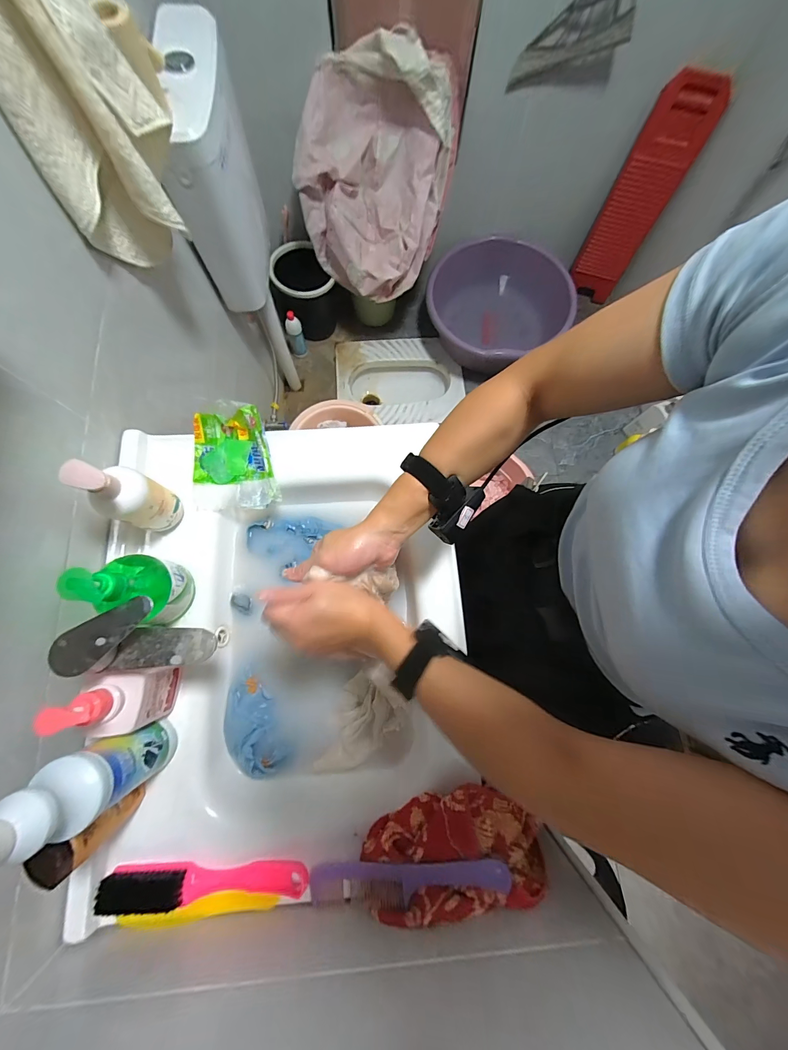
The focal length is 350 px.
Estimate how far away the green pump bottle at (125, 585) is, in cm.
39.4
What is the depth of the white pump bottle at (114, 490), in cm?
42.2
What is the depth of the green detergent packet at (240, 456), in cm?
50.4
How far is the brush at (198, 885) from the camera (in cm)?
38.8
